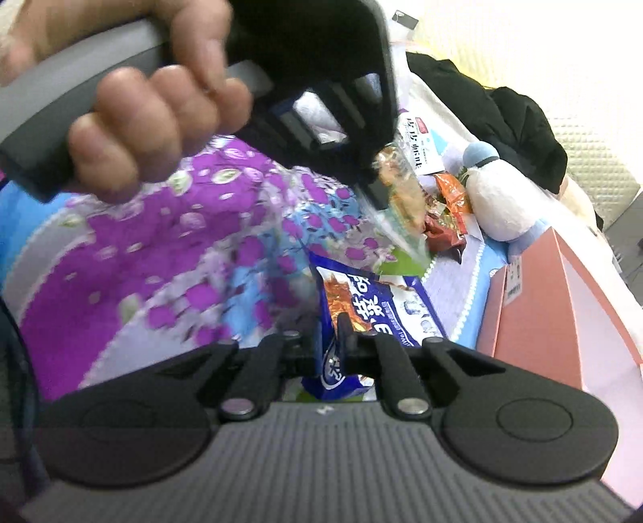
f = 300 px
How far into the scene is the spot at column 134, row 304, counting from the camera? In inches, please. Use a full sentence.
Looking through the camera, the spot at column 134, row 304 is about 6.5 in away.
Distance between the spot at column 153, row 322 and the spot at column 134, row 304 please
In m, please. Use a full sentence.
Measured point to point, the spot at column 153, row 322 and the spot at column 134, row 304 are 0.019 m apart.
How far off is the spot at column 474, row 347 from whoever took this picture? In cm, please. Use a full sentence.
From the lens, the spot at column 474, row 347 is about 27.7 cm away.
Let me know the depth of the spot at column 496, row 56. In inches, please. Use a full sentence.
The spot at column 496, row 56 is at a depth of 52.2 in.
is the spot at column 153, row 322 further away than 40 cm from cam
no
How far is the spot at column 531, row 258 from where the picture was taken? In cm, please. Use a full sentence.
The camera is separated from the spot at column 531, row 258 by 30.5 cm.
